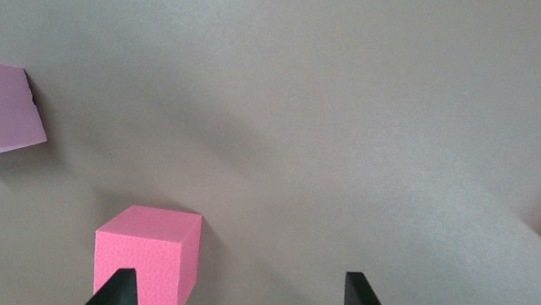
[request] If I slice the image with a vertical cut through the gripper, which piece, right or left, would contain the pink block located at [152, 240]?
[reply] Left
[request] Answer false or true: the pink block located at [152, 240] is to the left of the pink cube located at [4, 119].
[reply] False
[request] From the camera's view, which side of the gripper is the pink cube located at [4, 119] on, right or left?
[reply] Left
